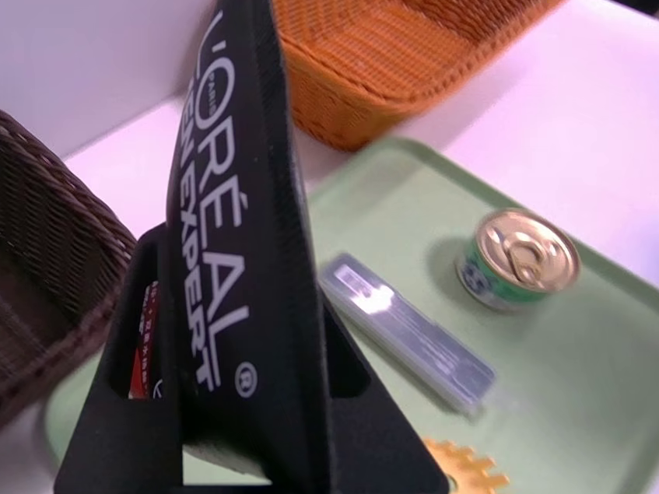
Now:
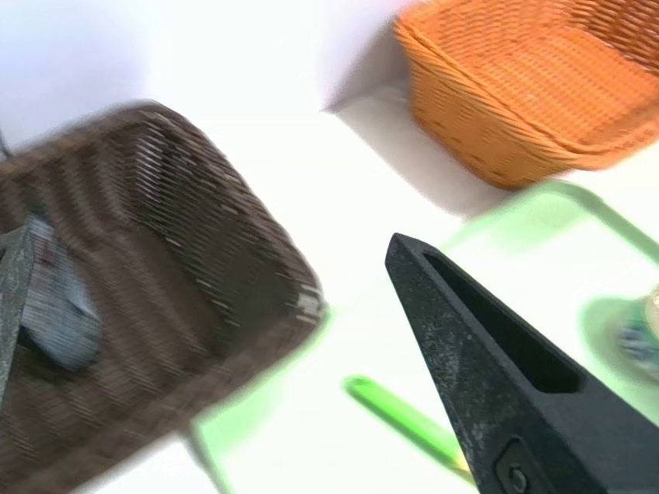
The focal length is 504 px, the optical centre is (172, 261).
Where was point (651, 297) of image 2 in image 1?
[482, 231]
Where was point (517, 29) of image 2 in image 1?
[340, 4]
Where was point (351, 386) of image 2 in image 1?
hidden
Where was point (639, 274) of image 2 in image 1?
[470, 213]
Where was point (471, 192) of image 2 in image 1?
[317, 158]
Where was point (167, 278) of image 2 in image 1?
[9, 284]
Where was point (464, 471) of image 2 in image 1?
hidden
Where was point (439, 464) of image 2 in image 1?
hidden
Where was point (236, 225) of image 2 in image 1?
[55, 209]
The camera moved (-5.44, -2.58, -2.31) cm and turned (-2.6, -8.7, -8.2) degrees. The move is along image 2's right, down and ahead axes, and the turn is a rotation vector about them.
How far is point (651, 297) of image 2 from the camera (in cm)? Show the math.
In image 1: (482, 231)
Lens distortion: too large to triangulate
Depth by eye ≈ 32.6 cm
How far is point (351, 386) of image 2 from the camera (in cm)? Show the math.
In image 1: hidden, so can't triangulate
Depth by eye ≈ 33.8 cm
